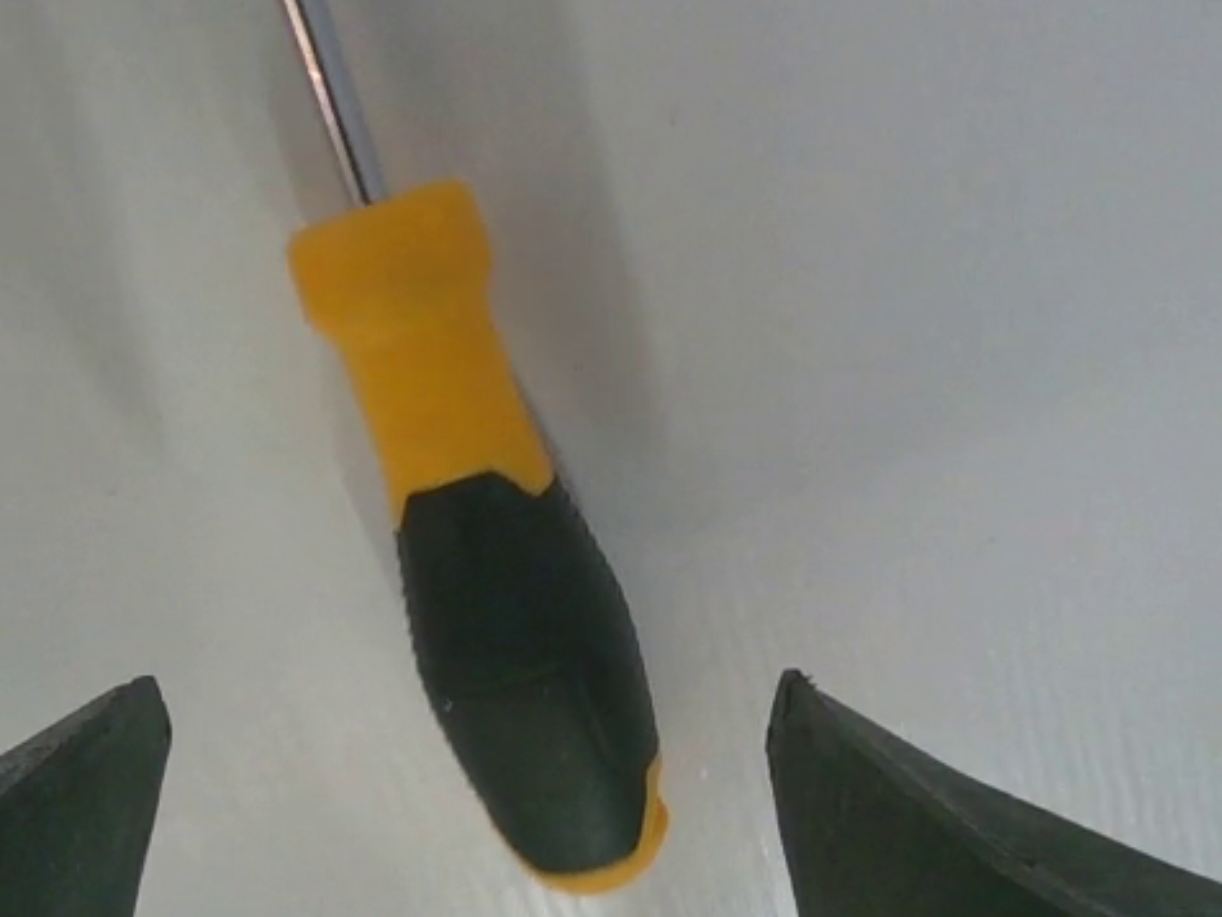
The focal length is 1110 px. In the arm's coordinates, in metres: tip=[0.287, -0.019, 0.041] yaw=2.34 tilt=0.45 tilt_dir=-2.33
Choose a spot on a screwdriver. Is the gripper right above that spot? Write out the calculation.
Screwdriver: pixel (512, 592)
Spot straight below the gripper: (467, 695)
Gap right in the image ≈ 0.007 m
Gap up in the image ≈ 0.014 m
Image right, in the arm's axes = (cos(yaw), sin(yaw)) = (cos(2.34), sin(2.34)) = (-0.696, 0.718)
Image up, in the arm's axes = (-sin(yaw), cos(yaw)) = (-0.718, -0.696)
Move = gap right × image right + gap up × image up = 0.007 × (-0.696, 0.718) + 0.014 × (-0.718, -0.696) = (-0.015, -0.005) m
Target = tip + move = (0.287, -0.019) + (-0.015, -0.005) = (0.272, -0.024) m
Distance to move = √((-0.015)² + (-0.005)²) = 0.016 m
Lined up (within 0.02 m)? 0.016 < 0.02, so yes
